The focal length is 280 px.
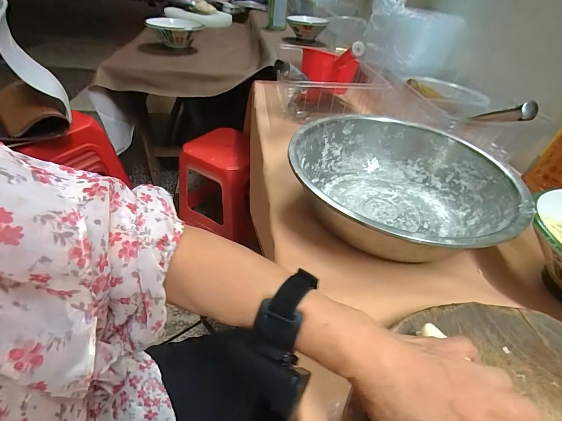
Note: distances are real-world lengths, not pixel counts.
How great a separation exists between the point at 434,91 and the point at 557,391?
69.7 centimetres

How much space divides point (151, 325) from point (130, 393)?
0.521ft

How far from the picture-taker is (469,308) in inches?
12.66

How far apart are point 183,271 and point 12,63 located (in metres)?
0.88

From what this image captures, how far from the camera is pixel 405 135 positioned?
0.56 metres

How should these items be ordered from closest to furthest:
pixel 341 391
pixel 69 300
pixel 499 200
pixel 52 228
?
pixel 52 228 < pixel 69 300 < pixel 341 391 < pixel 499 200

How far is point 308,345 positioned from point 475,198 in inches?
16.53

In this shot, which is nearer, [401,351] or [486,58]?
[401,351]

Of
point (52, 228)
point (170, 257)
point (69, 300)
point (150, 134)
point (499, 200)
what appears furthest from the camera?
point (150, 134)

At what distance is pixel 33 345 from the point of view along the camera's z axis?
0.15 meters

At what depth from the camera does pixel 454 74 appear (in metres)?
0.89

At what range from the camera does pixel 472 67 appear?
872 mm

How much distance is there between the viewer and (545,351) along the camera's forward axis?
0.29m

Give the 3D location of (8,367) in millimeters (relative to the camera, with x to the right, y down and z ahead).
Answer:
(-136, 78, 140)

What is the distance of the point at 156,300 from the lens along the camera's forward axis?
0.21 meters

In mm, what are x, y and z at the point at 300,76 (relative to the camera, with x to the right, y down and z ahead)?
(46, -317, 661)

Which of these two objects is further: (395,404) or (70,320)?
(395,404)

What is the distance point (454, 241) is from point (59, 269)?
342 mm

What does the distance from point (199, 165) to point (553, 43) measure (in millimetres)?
1189

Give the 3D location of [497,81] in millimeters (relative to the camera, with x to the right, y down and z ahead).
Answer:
(757, -453, 983)

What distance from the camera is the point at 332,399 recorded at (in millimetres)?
275

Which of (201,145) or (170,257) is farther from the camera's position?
(201,145)

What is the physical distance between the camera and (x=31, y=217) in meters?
0.13
